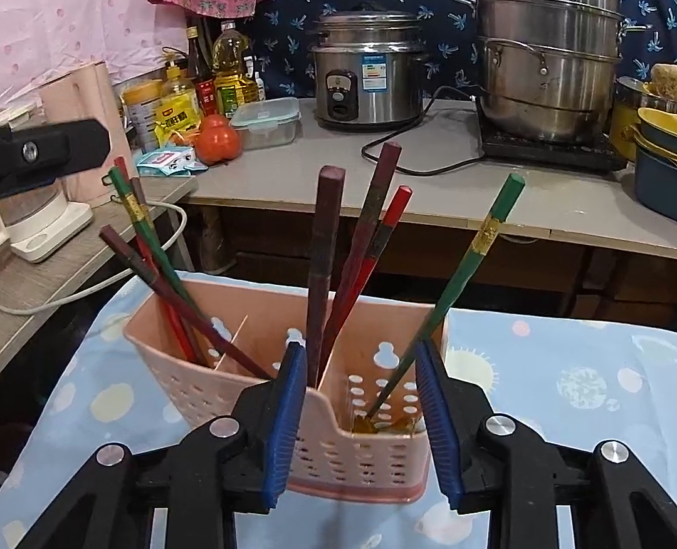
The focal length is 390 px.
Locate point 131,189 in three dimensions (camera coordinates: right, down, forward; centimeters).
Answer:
(-13.2, -5.2, 21.8)

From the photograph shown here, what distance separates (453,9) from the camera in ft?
2.546

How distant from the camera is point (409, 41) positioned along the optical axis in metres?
0.685

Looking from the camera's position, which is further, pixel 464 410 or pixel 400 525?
pixel 400 525

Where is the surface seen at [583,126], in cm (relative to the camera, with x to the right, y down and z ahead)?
(43.0, -25.9, 55.1)

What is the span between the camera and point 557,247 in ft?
1.909

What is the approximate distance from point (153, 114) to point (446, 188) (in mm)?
656

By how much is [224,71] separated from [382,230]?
84.8 cm

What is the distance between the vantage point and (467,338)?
1.185ft

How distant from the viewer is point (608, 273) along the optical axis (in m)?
0.592

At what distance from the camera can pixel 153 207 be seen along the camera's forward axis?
0.539m

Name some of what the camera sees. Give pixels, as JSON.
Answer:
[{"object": "chopsticks", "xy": [325, 263]}]

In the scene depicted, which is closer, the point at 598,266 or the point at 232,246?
the point at 598,266

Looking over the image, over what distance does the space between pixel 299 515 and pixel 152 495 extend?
0.725 feet

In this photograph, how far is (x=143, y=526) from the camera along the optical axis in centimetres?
6.3

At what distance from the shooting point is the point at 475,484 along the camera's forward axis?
6.5cm

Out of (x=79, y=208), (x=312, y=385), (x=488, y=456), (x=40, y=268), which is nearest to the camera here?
(x=488, y=456)

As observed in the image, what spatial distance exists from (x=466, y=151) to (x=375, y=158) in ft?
0.597
